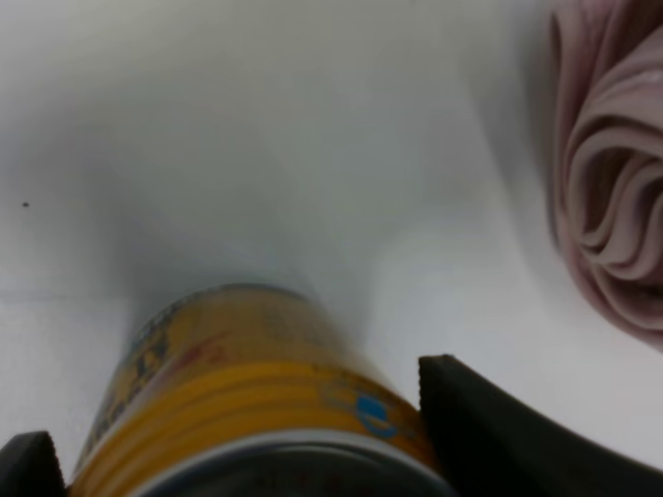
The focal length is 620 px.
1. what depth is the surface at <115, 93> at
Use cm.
14.8
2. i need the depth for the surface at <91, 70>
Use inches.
5.8
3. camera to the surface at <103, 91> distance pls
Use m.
0.148
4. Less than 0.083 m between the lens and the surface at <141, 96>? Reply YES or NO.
NO
